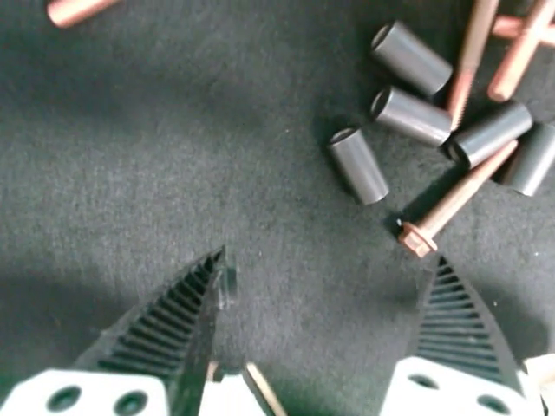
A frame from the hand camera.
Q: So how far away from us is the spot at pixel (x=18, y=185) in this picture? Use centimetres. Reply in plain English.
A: The depth at the spot at pixel (x=18, y=185) is 17.8 centimetres.
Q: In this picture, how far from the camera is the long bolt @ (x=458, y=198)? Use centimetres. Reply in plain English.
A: The camera is separated from the long bolt @ (x=458, y=198) by 18.7 centimetres.
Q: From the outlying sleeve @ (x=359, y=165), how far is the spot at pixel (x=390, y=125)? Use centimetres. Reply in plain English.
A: The vector from the outlying sleeve @ (x=359, y=165) to the spot at pixel (x=390, y=125) has a length of 2.2 centimetres.
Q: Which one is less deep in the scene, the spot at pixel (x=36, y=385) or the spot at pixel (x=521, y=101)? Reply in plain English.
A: Of the spot at pixel (x=36, y=385) and the spot at pixel (x=521, y=101), the one in front from the camera's view is the spot at pixel (x=36, y=385).
